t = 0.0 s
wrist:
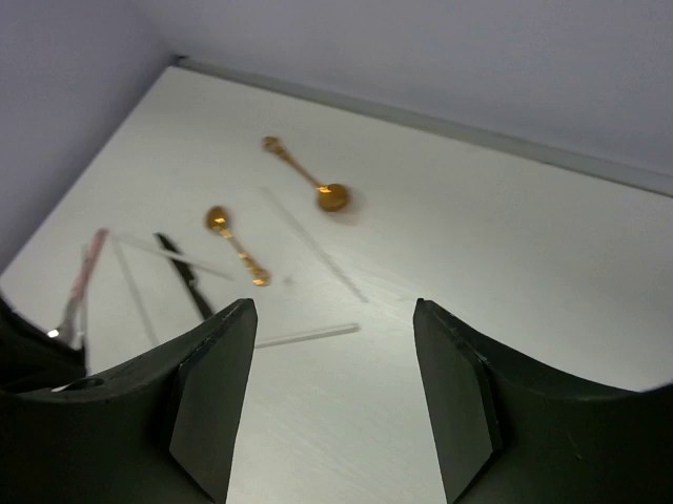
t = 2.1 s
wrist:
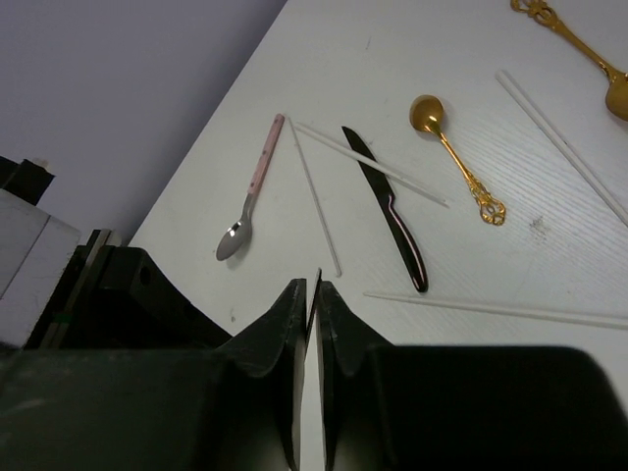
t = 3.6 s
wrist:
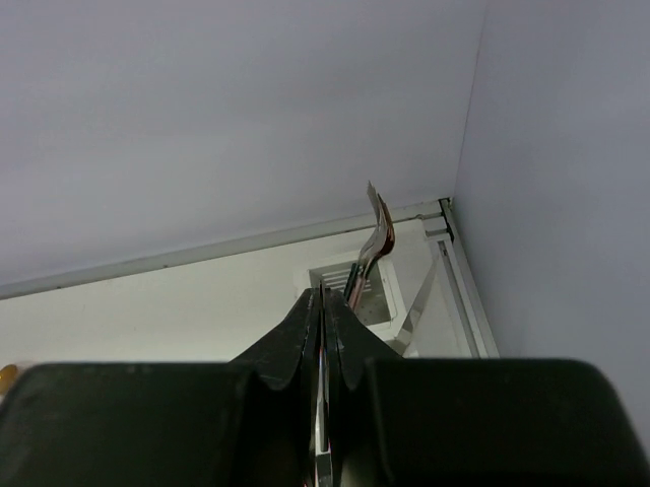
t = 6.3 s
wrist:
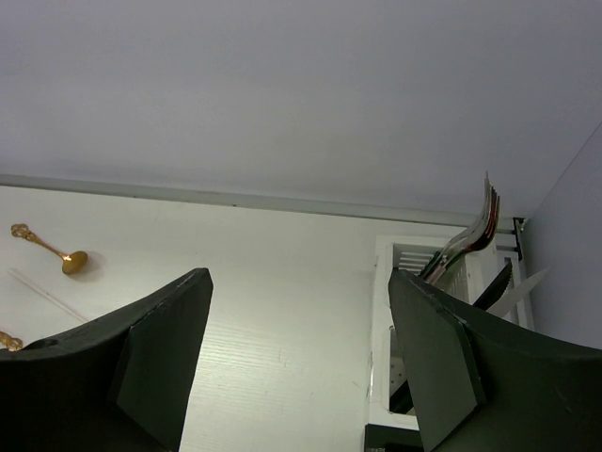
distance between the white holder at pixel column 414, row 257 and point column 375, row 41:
0.231 m
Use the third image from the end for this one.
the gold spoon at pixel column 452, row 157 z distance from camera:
0.374 m
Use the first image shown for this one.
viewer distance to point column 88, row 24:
0.681 m
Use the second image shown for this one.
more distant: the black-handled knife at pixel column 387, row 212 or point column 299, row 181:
Point column 299, row 181
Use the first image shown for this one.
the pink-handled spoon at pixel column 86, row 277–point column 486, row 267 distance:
0.560 m
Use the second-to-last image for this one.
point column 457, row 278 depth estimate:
0.559 m
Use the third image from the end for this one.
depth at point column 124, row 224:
0.700 m
